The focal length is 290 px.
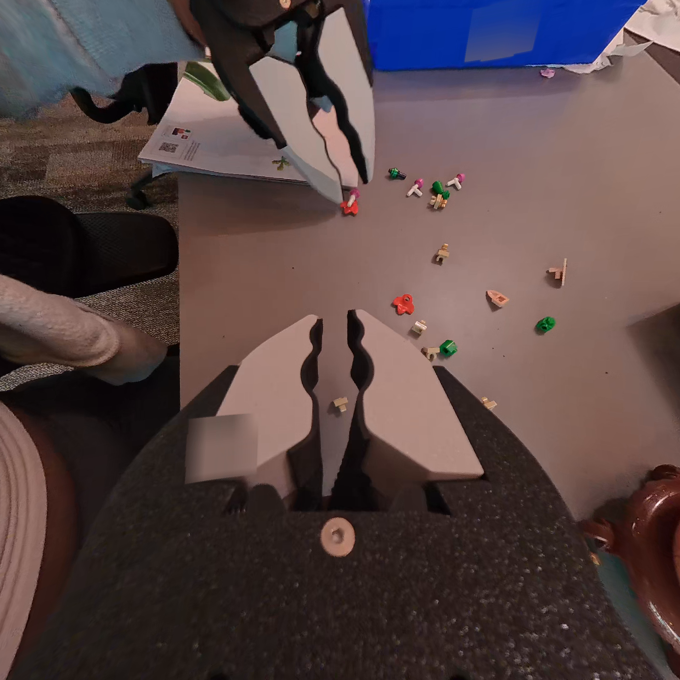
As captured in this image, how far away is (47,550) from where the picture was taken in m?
0.162

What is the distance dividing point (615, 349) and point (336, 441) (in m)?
0.205

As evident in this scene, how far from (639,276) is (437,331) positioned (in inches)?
7.00

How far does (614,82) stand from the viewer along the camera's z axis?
1.080ft

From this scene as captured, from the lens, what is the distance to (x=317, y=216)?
228 millimetres

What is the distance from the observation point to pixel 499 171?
10.28 inches

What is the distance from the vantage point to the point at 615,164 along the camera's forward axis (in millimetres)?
275

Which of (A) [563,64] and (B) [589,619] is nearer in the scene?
(B) [589,619]

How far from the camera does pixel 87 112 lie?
69.3cm

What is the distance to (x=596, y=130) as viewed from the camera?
0.293 metres

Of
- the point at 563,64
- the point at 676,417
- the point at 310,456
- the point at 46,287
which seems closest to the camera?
the point at 310,456

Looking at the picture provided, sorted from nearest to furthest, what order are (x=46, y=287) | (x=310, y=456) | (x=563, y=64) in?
(x=310, y=456) → (x=46, y=287) → (x=563, y=64)

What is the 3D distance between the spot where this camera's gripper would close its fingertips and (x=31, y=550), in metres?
0.202

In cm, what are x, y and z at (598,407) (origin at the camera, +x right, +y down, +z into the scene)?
(16.7, 4.3, 18.4)

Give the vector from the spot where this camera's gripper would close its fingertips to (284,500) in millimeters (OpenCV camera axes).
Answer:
(-28, 96, 9)

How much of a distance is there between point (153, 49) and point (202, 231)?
0.115 metres

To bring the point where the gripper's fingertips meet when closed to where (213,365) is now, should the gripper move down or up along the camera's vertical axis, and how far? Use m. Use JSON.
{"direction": "down", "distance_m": 0.026}

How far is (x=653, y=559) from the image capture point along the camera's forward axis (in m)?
0.132

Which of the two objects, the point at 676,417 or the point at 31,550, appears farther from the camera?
the point at 676,417

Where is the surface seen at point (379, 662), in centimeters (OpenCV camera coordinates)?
(0.5, 4.2, 3.7)

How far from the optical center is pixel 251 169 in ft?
0.781

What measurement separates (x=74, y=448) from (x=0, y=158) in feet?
5.598

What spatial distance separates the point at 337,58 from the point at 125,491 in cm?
23.9

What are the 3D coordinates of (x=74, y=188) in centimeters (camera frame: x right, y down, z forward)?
(-103.9, -59.1, 111.5)

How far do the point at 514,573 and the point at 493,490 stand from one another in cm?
1.7

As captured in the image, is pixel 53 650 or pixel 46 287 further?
pixel 46 287

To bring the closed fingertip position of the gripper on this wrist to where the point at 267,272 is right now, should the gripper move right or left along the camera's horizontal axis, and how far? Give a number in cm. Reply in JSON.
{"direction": "left", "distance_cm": 5.1}
